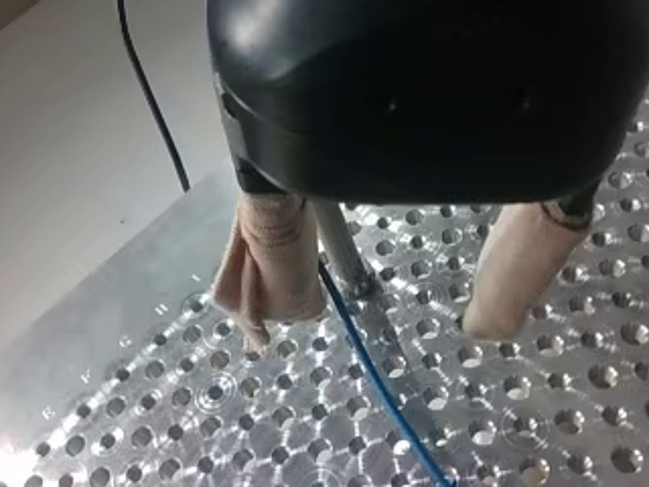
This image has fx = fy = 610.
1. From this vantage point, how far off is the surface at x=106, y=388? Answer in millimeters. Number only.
256
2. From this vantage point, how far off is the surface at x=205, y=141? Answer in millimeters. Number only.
1438
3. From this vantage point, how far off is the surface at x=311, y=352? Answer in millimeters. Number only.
240
